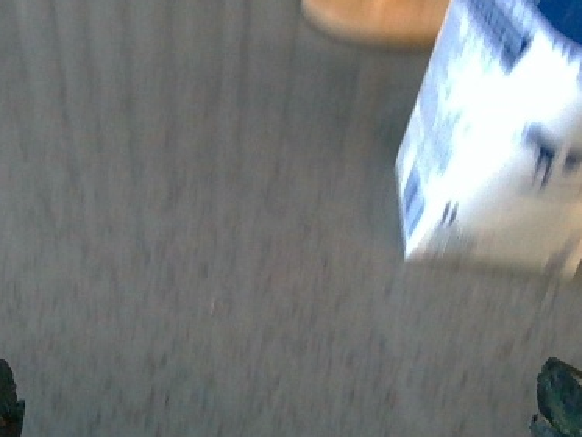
- From where this photo was taken, how far away is the milk located at (554, 72) (cm)? Say it as you would aloud.
- twenty-one centimetres
- Does the camera see the point at (180, 102) at a greater distance than the point at (49, 163)? Write 1 for yes and 0 for no.
- 1
- Need depth of the point at (284, 406) from the camera. (in cm) Say it as you would aloud.
- twenty-two centimetres
- Taking depth into account, what's the distance between the point at (284, 406) and the milk located at (554, 72) (cm)? Say it as you would aloud.
- fourteen centimetres
- Distance of the point at (180, 102) relative to the point at (175, 233) (cm)? Say it as you would aloud.
- twelve centimetres
